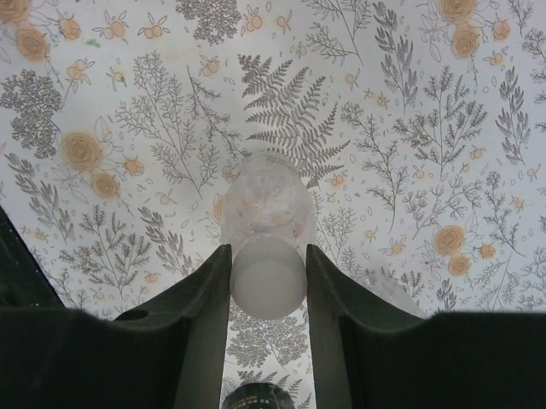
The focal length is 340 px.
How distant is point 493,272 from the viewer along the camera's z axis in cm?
42.8

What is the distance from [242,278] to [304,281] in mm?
24

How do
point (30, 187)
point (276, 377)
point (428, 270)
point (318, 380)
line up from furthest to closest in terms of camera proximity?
point (276, 377), point (428, 270), point (30, 187), point (318, 380)

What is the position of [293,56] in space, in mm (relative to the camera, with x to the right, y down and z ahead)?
(21, -152, 334)

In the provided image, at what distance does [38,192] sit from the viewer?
358 millimetres

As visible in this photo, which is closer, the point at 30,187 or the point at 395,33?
the point at 395,33

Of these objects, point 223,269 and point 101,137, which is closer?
point 223,269

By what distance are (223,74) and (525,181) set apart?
0.367 meters

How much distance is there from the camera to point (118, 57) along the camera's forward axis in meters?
0.323

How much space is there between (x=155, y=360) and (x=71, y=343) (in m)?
0.022

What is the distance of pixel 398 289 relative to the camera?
0.427 meters

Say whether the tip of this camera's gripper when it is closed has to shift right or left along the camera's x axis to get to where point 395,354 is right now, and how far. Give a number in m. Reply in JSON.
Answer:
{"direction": "right", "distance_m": 0.019}

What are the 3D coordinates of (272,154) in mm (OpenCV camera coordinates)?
(-1, -57, 357)

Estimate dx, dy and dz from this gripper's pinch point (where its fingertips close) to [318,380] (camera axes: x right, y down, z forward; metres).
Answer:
(0.016, 0.036, -0.042)

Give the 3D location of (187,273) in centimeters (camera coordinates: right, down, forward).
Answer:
(-10.3, 7.9, 40.0)

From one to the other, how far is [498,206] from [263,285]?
15.47 inches

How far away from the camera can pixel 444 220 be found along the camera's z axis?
1.316 feet

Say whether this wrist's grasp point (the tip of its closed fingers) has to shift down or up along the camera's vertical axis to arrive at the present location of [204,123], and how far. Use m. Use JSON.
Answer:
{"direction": "up", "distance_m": 0.108}

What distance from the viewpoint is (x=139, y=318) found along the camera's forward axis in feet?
0.229

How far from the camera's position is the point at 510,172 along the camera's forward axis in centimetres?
38.8

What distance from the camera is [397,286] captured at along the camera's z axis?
42.5 centimetres

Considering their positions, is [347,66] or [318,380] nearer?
[318,380]

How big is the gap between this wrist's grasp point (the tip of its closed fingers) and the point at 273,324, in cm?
30.9

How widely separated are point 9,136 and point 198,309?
0.375 meters

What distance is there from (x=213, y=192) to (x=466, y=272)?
33.3cm

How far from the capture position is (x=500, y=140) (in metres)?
0.375

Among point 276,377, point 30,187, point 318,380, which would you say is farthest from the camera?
point 276,377
